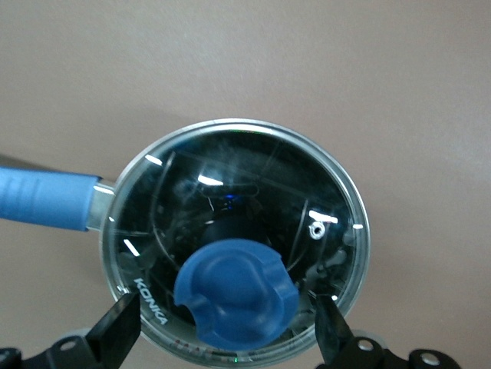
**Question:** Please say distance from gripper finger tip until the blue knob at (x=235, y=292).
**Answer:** About 21 mm.

